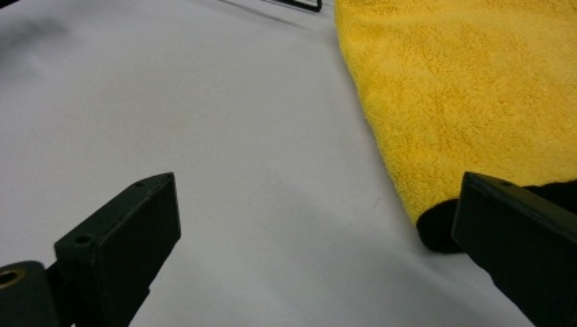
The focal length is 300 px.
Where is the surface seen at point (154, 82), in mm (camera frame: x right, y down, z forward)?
(-114, -69, 251)

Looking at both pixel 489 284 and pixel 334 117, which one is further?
pixel 334 117

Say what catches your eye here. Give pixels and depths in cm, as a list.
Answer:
- cloth (476, 82): 16.3 cm

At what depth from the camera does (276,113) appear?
7.80 inches

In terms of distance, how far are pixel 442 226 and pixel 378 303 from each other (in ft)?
0.131

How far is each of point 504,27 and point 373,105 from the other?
10.2 cm

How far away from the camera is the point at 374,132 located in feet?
0.541

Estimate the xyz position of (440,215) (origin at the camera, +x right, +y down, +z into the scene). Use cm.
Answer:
(5.4, 1.9, 10.5)

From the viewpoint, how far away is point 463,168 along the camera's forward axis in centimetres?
12.7

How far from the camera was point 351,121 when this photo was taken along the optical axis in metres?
0.181

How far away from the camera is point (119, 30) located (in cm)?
32.7

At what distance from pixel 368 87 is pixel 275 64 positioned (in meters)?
0.085

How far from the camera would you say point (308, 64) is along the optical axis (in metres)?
0.224

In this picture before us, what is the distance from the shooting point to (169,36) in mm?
297

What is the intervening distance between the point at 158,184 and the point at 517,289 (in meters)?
0.093

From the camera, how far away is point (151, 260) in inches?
2.96

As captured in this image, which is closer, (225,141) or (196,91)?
(225,141)

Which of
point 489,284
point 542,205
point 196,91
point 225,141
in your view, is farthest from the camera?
point 196,91
